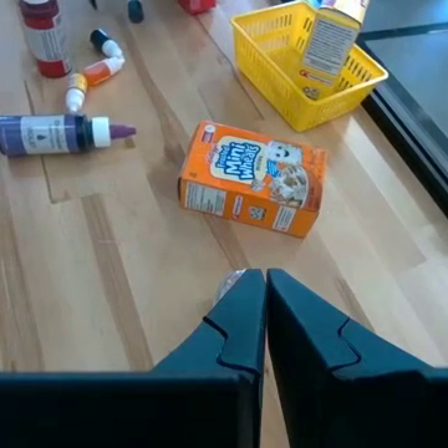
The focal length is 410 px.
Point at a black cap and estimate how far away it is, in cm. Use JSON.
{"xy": [100, 36], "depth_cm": 45.5}
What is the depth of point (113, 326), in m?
0.305
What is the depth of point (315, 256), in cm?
36.3
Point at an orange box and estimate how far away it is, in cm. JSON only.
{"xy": [252, 181], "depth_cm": 34.4}
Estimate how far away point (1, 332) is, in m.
0.291
